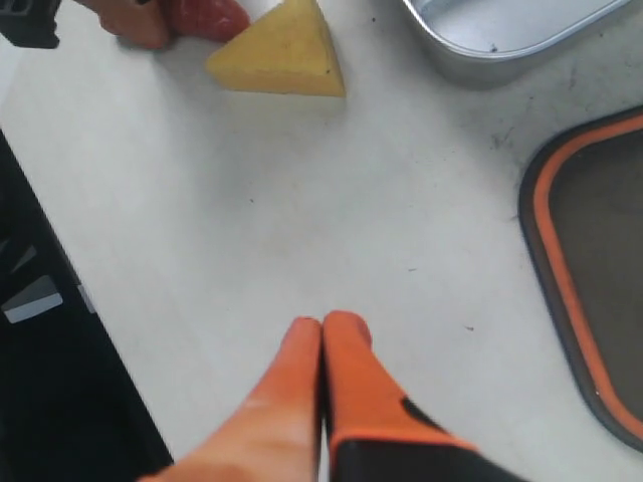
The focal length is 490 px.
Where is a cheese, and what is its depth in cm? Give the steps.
Position in the image: (284, 54)
Endpoints: (221, 48), (334, 48)
Size in pixels = 334 - 221 = 113 px
Actual size ≈ 6.0 cm
Distance = focal length · actual size / size in pixels = 490 · 6.0 / 113 = 26.0 cm
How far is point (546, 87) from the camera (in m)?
0.254
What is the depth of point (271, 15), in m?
0.262
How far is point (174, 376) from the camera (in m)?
0.274
